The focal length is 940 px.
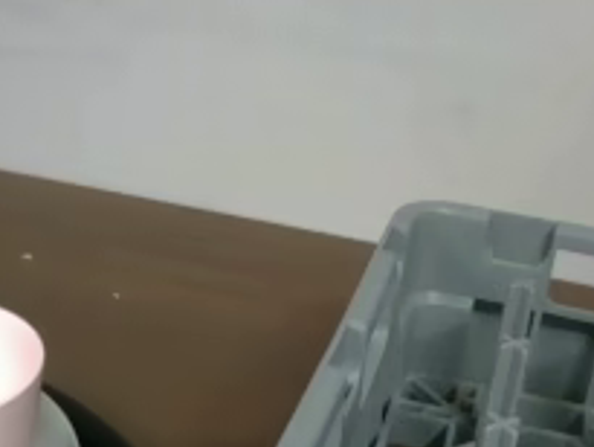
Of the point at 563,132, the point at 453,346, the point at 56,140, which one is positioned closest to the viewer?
the point at 453,346

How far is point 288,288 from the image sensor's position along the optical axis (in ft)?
1.861

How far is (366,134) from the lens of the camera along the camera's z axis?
24.34 inches

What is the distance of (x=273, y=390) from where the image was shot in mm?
460

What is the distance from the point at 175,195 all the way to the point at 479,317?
29.8 cm

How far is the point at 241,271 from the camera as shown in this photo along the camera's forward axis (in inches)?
22.97

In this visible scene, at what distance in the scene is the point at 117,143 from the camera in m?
0.671

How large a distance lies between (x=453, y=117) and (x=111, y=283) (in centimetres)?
23.4

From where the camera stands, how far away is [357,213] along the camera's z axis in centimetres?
63.8

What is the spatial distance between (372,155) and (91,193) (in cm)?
20.3

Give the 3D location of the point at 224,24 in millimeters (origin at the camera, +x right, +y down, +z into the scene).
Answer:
(-45, -124, 621)

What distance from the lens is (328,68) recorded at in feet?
2.004

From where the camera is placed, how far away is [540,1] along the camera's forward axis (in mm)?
562

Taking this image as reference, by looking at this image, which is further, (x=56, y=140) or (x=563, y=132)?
(x=56, y=140)

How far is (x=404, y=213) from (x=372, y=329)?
10.2 centimetres

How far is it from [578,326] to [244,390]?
162 mm

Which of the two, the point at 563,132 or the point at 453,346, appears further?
the point at 563,132

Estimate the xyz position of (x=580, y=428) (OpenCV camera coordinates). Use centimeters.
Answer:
(13.3, 9.6, 42.6)

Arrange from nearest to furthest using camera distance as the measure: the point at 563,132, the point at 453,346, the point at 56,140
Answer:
1. the point at 453,346
2. the point at 563,132
3. the point at 56,140

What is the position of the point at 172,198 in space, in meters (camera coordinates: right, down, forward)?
(-0.086, -0.015, 0.675)

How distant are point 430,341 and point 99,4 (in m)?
0.339

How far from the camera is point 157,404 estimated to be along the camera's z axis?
44.1 cm
